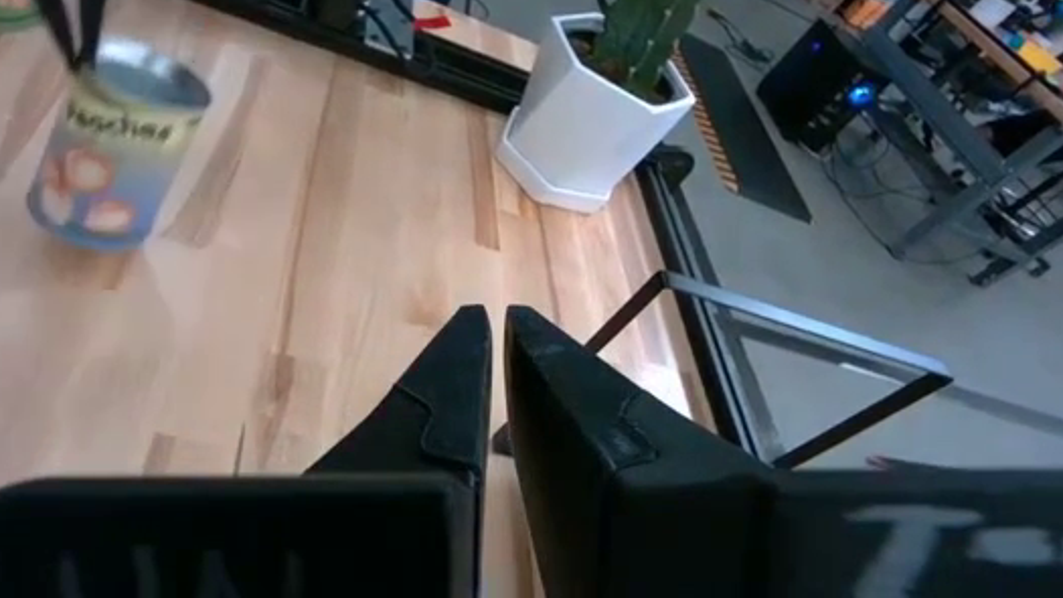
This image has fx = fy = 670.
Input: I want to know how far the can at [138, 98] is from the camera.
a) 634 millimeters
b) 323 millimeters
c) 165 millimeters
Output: b
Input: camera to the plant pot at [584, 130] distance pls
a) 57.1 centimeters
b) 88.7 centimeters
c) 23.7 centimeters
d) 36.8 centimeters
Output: a
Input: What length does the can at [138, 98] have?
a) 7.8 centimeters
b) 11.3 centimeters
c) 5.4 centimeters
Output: b
